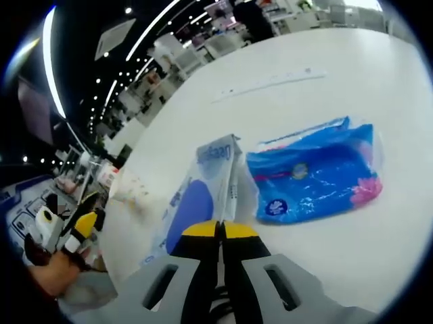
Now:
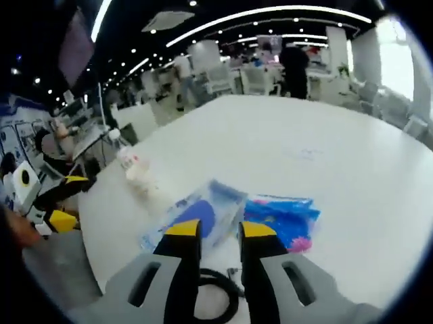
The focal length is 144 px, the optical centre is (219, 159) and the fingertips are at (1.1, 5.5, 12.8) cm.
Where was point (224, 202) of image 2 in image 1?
[215, 168]
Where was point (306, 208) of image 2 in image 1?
[347, 131]
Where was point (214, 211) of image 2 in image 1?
[209, 188]
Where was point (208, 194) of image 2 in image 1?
[199, 170]
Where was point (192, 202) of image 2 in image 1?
[183, 191]
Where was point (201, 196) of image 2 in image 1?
[191, 178]
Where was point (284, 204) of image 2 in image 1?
[313, 137]
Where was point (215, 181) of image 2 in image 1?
[200, 148]
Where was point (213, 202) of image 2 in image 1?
[206, 177]
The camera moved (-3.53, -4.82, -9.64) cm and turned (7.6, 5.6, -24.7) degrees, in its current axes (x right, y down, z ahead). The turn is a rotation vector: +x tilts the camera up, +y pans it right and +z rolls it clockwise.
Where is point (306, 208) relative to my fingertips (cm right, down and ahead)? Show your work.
Match in image 1: (347, 131)
Lens distortion: too large to triangulate
Depth: about 20.1 cm
Right of the camera: about 14.8 cm
Down from the camera: about 8.5 cm
From the fingertips = (right, down, depth) - fingertips = (14.8, 8.5, 20.1) - (1.1, 5.5, 12.8) = (13.7, 3.0, 7.3) cm
Would closing now pinch that exact spot? no
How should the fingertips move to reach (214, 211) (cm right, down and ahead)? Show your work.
Match in image 1: (209, 188)
Lens distortion: small
Without the rotation = (209, 188) rotated by (-7.6, -5.6, 24.7) degrees = (179, 198)
Shift in x = 179 - 214 = -35 px
Pixels from centre = 179 - 219 = -40 px
Depth = (focal length * move right - pixels from centre * move ahead) / shift = (144 * (-3.53) - (-40) * (-9.64)) / (-35) = (-508.32 - 385.6) / (-35) = -893.92 / (-35) = 25.5 cm
Right of the camera: about -0.9 cm
Down from the camera: about 9.8 cm
From the fingertips = (right, down, depth) - fingertips = (-0.9, 9.8, 25.5) - (1.1, 5.5, 12.8) = (-2.0, 4.3, 12.7) cm
Would closing now pinch that exact spot? no
